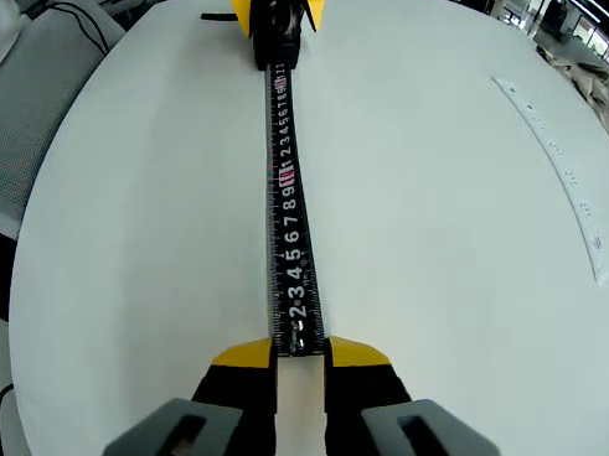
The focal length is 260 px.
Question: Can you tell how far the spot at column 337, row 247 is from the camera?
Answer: 6.0 inches

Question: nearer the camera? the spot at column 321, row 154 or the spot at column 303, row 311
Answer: the spot at column 303, row 311

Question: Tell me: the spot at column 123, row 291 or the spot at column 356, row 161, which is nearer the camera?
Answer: the spot at column 123, row 291

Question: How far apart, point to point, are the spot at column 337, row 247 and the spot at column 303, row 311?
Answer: 1.9 inches

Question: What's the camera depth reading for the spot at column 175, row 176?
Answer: 6.7 inches

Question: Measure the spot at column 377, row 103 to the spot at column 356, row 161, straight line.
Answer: 2.9 inches

